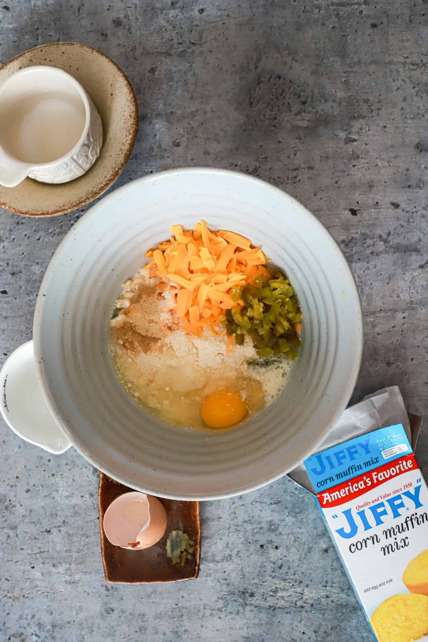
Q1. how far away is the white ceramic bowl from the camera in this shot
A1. 0.474 m

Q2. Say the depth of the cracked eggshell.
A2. 0.525 m

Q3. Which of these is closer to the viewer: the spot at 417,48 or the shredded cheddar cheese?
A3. The shredded cheddar cheese

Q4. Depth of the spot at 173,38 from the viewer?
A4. 0.561 m

